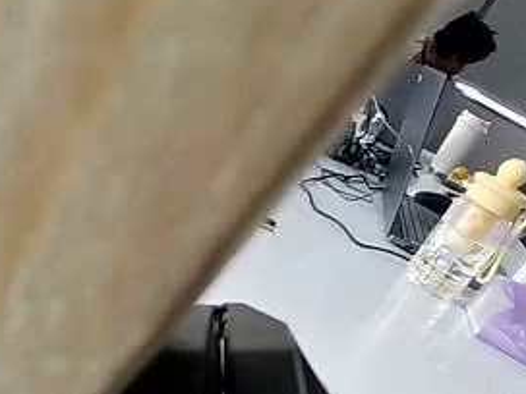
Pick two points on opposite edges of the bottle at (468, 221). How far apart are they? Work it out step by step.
True size ≈ 8.5 cm
Opposite edges: (448, 207), (505, 248)
Apparent size = √((505 - 448)² + (248 - 207)²) = 70 px
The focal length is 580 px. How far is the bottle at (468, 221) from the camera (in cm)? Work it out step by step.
Depth = focal length · true size / apparent size = 580 · 8.5 / 70 = 70.4 cm
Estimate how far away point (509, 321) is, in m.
0.682
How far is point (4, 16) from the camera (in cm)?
4.4
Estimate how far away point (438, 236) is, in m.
0.769
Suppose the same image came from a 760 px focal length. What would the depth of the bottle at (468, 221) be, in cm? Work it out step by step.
Depth = focal length · true size / apparent size = 760 · 8.5 / 70 = 92.3 cm
